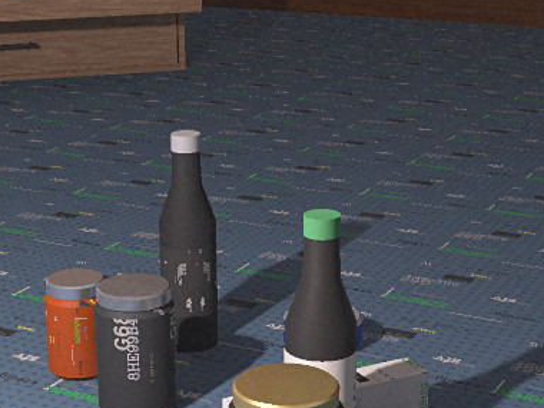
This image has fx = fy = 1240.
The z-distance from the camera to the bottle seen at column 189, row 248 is 1.3 m.
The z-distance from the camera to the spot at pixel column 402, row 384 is 1.1 m.
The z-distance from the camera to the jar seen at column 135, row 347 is 1.1 m.
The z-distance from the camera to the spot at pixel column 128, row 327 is 1.1 m.
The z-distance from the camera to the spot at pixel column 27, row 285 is 1.5 m.
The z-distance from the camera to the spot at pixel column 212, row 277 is 1.3 m.
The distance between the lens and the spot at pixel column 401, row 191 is 1.9 m.
